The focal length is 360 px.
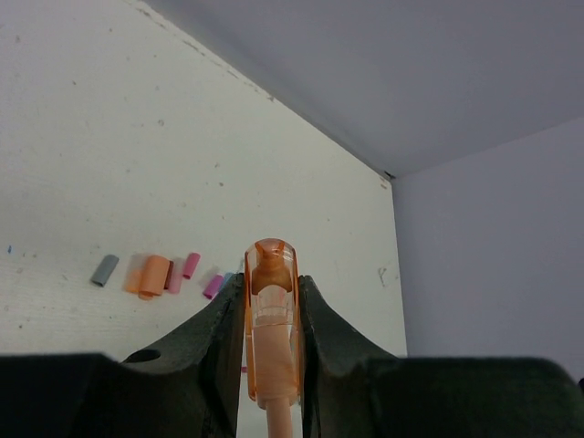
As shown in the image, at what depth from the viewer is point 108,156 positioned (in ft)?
1.230

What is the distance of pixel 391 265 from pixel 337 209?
22.5 centimetres

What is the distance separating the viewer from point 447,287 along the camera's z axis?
2.702ft

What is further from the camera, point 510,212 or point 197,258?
point 510,212

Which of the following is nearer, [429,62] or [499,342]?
[429,62]

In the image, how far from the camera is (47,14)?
1.186 ft

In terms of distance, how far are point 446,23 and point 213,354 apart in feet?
2.008

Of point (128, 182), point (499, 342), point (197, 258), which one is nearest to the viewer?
point (128, 182)

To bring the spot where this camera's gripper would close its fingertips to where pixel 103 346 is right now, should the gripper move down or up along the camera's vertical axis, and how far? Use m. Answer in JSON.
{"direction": "down", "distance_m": 0.092}

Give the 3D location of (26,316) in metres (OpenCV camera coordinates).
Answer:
(-0.225, 0.078, 0.291)

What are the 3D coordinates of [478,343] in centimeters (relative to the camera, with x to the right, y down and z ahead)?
(38.3, 25.8, 74.8)

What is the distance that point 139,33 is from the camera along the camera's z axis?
440 mm

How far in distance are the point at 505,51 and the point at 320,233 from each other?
16.98 inches

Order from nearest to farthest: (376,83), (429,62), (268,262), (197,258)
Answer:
(268,262) < (197,258) < (429,62) < (376,83)

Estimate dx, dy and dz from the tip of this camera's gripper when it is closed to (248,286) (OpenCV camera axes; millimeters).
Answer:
(-12, 2, -4)

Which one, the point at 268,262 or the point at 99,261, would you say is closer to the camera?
the point at 268,262

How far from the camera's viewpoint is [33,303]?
297 mm

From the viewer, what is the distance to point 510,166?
810 mm

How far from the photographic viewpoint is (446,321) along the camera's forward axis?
0.802 meters

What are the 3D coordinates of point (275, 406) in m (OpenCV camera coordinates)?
(-0.009, 0.076, 0.146)

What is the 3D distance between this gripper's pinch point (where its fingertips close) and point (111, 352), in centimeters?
26.9

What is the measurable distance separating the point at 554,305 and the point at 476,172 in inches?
13.23

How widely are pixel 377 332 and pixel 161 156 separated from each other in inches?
20.68

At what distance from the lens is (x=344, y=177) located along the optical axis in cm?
75.5

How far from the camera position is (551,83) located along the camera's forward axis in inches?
25.60

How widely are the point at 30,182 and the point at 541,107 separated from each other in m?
0.855

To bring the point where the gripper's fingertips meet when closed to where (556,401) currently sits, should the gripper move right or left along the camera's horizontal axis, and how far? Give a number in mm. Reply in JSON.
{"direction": "right", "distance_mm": 31}
